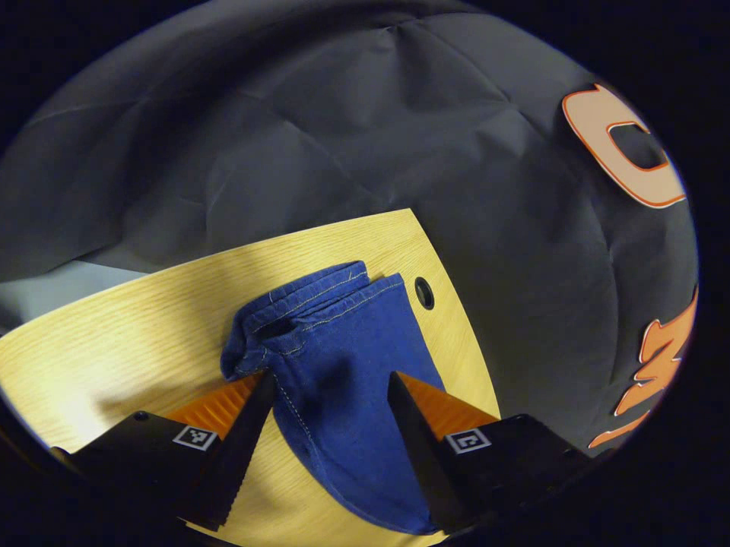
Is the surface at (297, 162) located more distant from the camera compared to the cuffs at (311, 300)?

Yep

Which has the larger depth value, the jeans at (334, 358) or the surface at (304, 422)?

The jeans at (334, 358)

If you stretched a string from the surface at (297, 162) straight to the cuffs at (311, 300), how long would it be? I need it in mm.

Approximately 349 mm

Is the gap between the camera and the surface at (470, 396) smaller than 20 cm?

Nope

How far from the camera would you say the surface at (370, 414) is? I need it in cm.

Approximately 17.8 cm

